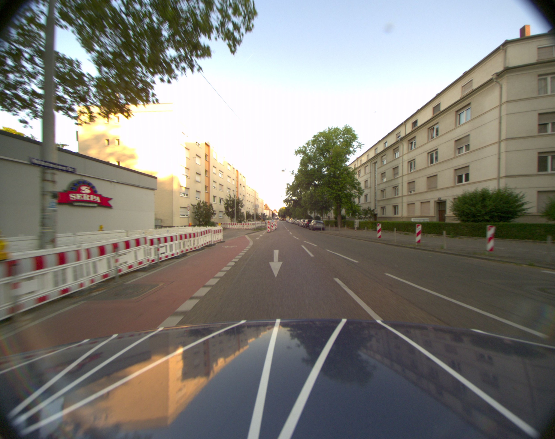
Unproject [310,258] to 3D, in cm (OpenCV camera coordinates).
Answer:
(136, 155, 822)

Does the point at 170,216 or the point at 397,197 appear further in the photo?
the point at 397,197

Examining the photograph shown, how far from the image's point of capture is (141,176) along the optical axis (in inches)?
478

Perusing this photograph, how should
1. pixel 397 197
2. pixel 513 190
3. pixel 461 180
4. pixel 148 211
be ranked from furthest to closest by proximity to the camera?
pixel 397 197 > pixel 461 180 > pixel 513 190 > pixel 148 211

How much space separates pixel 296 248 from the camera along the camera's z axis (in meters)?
11.0

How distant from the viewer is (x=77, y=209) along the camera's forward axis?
869 centimetres

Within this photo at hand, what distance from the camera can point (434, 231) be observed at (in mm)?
15383

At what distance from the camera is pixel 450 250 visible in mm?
9722

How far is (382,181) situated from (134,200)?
1436 inches

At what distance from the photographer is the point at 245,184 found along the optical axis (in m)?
59.6

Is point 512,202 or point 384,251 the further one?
point 512,202

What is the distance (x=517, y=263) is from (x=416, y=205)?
72.2ft

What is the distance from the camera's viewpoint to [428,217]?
24.0 meters

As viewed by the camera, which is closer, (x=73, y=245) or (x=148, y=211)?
(x=73, y=245)

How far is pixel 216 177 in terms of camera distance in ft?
122

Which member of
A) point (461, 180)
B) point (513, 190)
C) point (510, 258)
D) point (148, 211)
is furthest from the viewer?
point (461, 180)

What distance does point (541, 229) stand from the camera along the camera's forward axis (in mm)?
10642

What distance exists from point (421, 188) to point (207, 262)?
2796 centimetres

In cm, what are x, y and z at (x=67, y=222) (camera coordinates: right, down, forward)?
(-902, 2, 833)

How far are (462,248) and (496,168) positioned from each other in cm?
1191

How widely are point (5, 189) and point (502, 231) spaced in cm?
2343

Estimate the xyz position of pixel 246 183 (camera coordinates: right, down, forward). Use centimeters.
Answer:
(-996, -1185, 6113)

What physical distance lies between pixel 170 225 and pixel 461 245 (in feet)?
91.3
